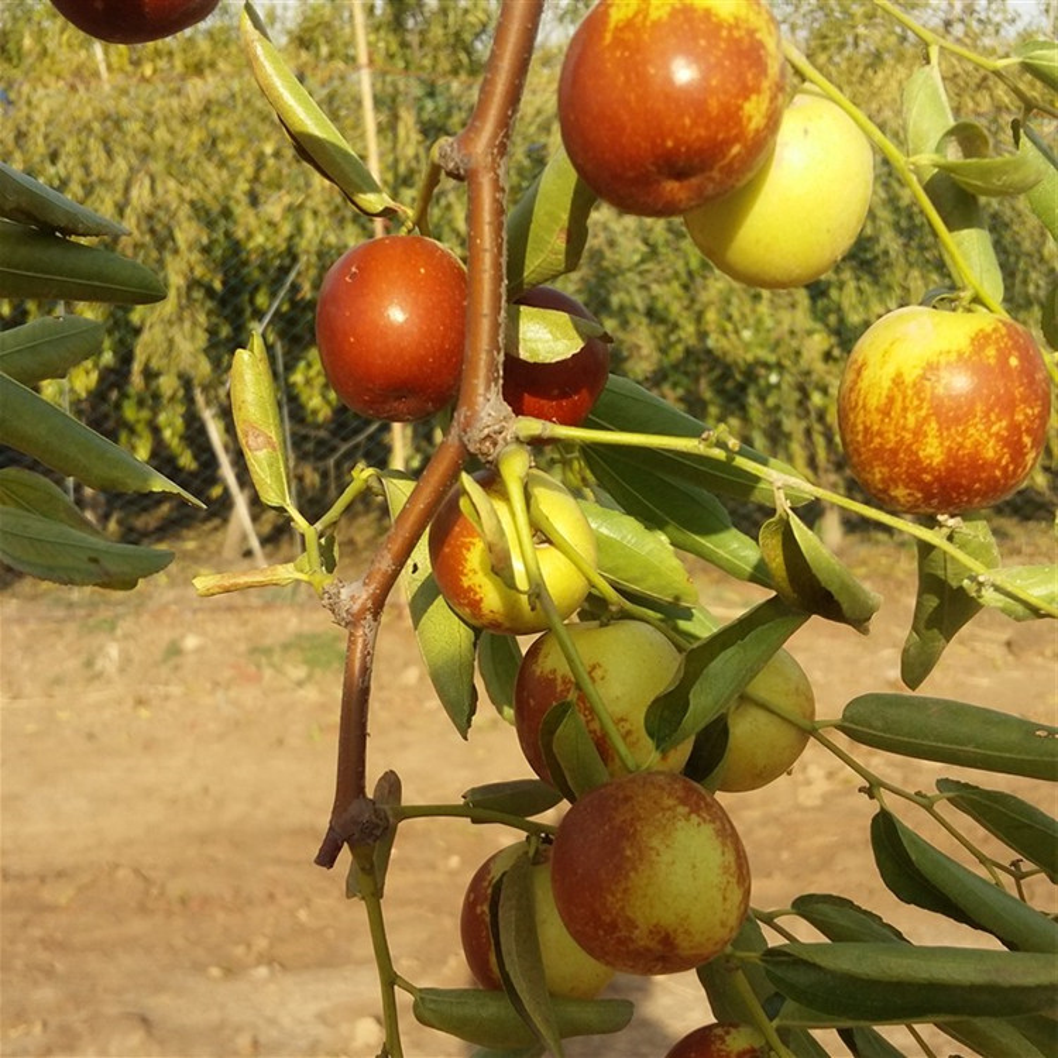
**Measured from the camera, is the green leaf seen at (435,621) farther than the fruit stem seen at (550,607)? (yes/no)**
Yes.

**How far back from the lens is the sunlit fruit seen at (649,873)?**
Around 32.6 cm.

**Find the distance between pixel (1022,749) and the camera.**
Around 36.6 cm.

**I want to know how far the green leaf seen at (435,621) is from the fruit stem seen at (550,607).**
Around 7.9 cm.

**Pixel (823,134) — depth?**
Around 33.7 cm.

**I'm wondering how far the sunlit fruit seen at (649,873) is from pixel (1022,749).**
Around 7.9 cm.

